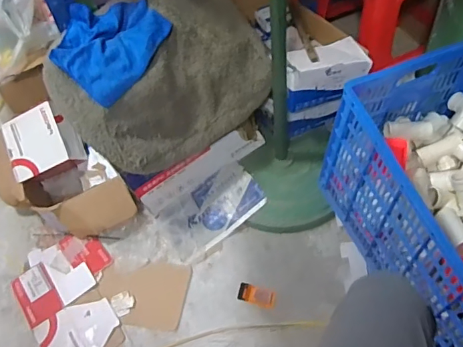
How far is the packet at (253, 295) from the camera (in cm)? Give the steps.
Edges: (238, 290), (274, 301)
Physical size ~ 10.4 cm
Size in pixels = sqrt((274 - 238)**2 + (301 - 290)**2) = 38 px
Focal length ~ 470 px
Depth = focal length * physical size / size in pixels = 470 * 10.4 / 38 = 128.6 cm
